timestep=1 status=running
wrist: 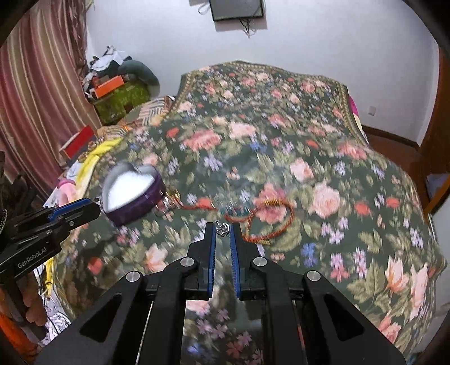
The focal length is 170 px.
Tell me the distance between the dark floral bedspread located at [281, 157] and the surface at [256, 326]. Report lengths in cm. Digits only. 21.6
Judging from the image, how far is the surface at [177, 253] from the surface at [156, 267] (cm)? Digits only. 3.0
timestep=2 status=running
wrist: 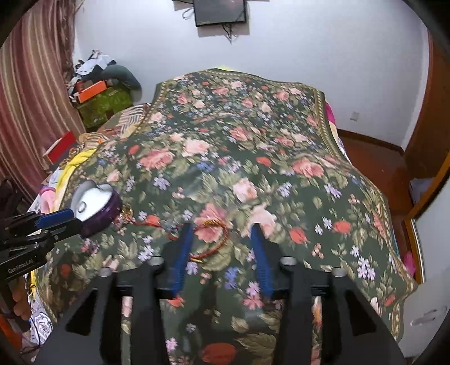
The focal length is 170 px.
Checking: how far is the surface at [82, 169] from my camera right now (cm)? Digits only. 33.7
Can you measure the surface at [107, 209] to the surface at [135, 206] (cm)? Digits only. 4.8
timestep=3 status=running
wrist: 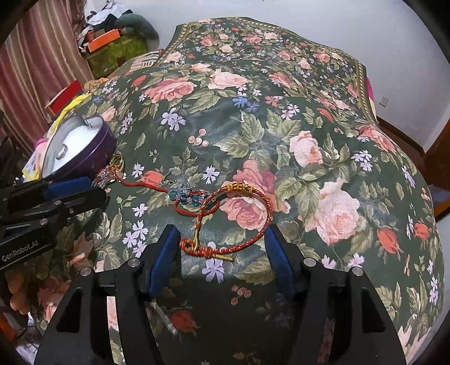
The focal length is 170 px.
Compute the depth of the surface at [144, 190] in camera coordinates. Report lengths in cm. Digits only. 14.7
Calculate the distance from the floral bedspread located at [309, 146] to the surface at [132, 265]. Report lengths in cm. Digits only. 15.9
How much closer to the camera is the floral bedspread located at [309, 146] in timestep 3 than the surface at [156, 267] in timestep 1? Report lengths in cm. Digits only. 3.6
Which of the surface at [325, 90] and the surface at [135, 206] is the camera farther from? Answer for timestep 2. surface at [325, 90]
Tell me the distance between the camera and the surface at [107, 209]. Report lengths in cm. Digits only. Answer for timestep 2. 22.6
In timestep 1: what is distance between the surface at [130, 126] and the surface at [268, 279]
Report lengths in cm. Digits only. 110.3
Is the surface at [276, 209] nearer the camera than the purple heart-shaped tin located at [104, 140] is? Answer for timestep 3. yes
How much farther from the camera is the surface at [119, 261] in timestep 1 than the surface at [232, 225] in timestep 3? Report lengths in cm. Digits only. 4.9
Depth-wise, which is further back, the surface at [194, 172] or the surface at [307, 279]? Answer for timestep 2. surface at [194, 172]
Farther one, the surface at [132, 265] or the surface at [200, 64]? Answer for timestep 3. surface at [200, 64]
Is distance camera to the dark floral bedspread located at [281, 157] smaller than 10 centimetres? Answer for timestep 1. no
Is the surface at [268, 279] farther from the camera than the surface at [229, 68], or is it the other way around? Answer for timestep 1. surface at [229, 68]
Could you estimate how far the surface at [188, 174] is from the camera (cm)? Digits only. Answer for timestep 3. 15.2
